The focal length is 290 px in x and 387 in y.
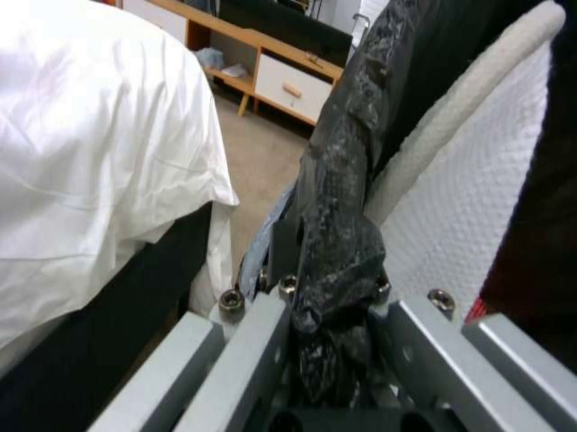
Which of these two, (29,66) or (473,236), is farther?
(29,66)

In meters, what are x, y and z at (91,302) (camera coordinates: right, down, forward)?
(-0.232, 0.078, 0.342)

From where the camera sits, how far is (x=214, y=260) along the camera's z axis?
2.211ft

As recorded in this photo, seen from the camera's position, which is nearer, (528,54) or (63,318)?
(528,54)

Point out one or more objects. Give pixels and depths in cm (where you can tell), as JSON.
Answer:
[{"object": "beige carpet floor", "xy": [264, 162], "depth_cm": 153.7}, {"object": "low wooden cabinet", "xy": [270, 65], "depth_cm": 171.2}, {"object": "crinkled black bag", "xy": [336, 198]}, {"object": "trash bin", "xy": [421, 90]}, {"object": "bed", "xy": [91, 138], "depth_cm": 28.7}]

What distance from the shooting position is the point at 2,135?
224mm

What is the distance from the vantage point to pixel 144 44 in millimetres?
389

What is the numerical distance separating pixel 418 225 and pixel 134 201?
1.089ft

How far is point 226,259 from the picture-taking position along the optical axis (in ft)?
2.317

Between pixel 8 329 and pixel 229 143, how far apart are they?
1.386 meters

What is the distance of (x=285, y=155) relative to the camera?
5.478 ft

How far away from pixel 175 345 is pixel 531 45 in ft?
0.461

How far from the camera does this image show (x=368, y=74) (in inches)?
4.19

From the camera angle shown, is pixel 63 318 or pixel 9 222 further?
pixel 63 318

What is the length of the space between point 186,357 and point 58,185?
26.6cm

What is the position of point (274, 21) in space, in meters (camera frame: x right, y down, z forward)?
(-0.092, -0.932, 1.894)

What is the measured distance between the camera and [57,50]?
0.926ft

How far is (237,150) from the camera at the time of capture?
1547 mm
